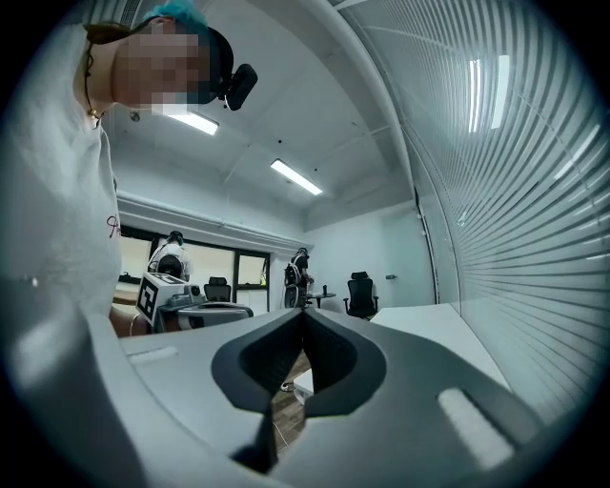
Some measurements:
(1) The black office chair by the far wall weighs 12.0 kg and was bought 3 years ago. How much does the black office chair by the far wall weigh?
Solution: The black office chair by the far wall weighs 12.0 kg.
(2) From the camera, how far is the spot at pixel (408,152)?
Solution: 137 cm.
(3) Tell me if the office chair at (361,294) is beyond 400 cm from the camera. Write 1 for yes and 0 for no.
Solution: 0
(4) What is the distance between the camera and the spot at pixel (395,185)?
Solution: 293 cm.
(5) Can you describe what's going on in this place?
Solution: This is a fisheye view of a pale, office-like room, with a person in a white top close by on the left and others standing near the far side. Black chairs and some equipment are spread around the room, and a slatted surface curves along the right. Dark gripper jaws fill the bottom of the view.
(6) Looking at this photo, what's the depth of the spot at pixel (248,213)?
Solution: 332 cm.
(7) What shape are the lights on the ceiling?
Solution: The ceiling lights are long, thin rectangles.
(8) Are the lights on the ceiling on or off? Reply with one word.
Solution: On
